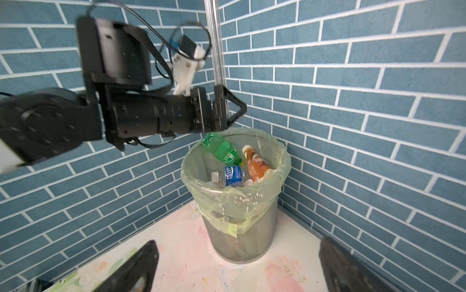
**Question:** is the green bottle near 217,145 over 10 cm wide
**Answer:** no

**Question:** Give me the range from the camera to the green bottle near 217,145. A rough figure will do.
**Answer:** approximately 50 cm

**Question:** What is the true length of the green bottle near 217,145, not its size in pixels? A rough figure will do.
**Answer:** approximately 15 cm

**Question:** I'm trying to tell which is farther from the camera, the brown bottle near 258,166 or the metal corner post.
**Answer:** the metal corner post

